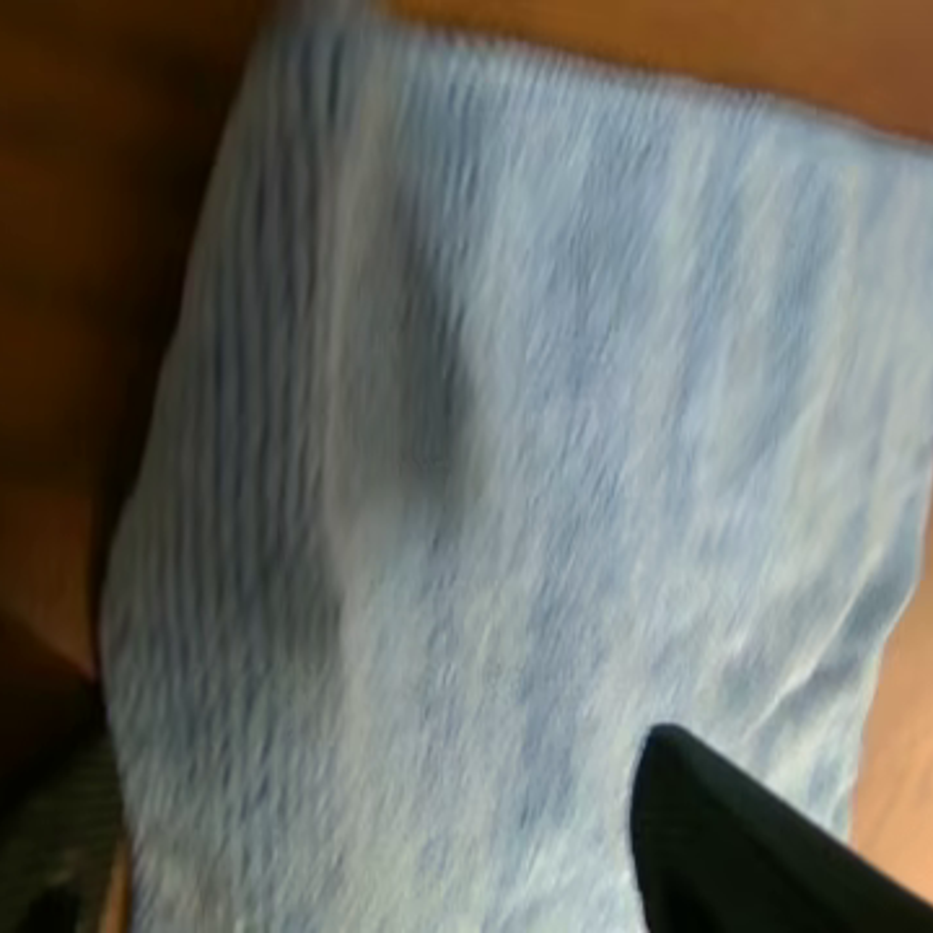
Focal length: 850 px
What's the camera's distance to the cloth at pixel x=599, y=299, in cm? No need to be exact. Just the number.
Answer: 14
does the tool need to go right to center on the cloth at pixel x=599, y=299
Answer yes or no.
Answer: yes
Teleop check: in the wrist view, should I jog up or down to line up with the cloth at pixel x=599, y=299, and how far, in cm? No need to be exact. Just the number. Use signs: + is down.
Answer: -4
